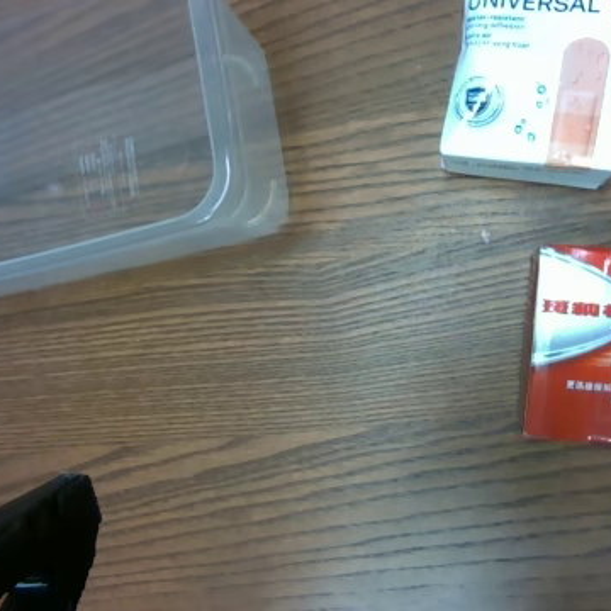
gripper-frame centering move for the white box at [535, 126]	right 7.9 cm, up 4.2 cm
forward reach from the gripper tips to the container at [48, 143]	27.8 cm
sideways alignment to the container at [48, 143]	left 19.1 cm
